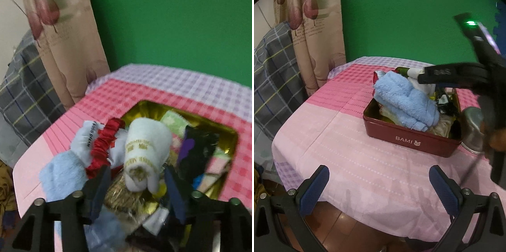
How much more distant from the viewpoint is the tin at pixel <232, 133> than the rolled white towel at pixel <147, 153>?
About 29 millimetres.
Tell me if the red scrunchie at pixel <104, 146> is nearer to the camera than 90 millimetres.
No.
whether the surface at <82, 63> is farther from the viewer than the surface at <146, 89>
Yes.
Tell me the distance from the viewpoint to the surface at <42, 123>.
672 millimetres from the camera.
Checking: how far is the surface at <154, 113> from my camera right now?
Estimated at 228 millimetres.
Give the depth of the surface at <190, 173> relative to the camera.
Looks like 120 millimetres.
